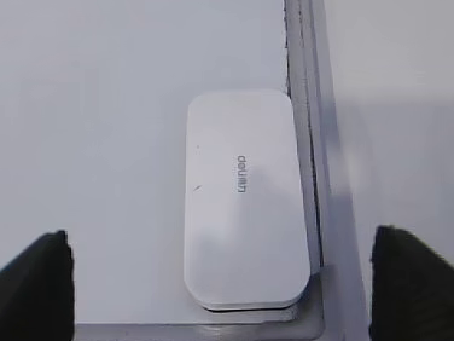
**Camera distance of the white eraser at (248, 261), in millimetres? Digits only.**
293

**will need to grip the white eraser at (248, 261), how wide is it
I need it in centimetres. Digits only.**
6.2

